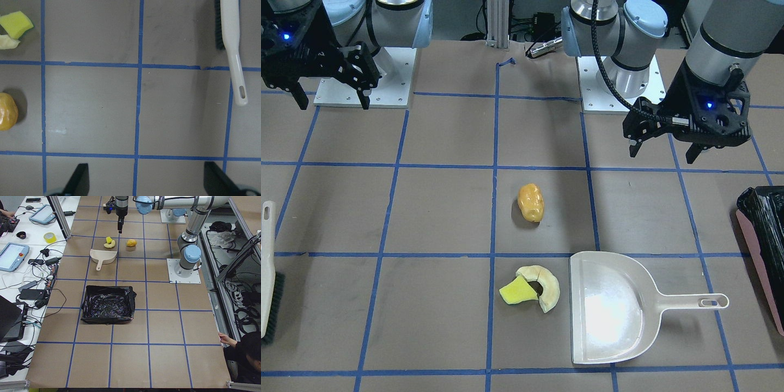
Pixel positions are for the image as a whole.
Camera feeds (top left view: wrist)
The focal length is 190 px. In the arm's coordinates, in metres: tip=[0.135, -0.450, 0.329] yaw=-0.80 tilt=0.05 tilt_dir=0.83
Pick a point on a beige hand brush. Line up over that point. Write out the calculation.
Beige hand brush: pixel (234, 45)
Going straight down, the gripper lands at: (137, 114)
Gap right in the image ≈ 0.219 m
Gap up in the image ≈ 0.159 m
Image right, in the arm's axes = (cos(yaw), sin(yaw)) = (cos(-0.80), sin(-0.80)) = (0.697, -0.717)
Image up, in the arm's axes = (-sin(yaw), cos(yaw)) = (0.717, 0.697)
Move = gap right * image right + gap up * image up = 0.219 * (0.697, -0.717) + 0.159 * (0.717, 0.697) = (0.267, -0.046) m
Target = tip + move = (0.135, -0.450) + (0.267, -0.046) = (0.402, -0.496) m
Distance to move = sqrt(0.267^2 + (-0.046)^2) = 0.271 m
Lined up before the move (within 0.02 m)? 0.271 >= 0.02, so no
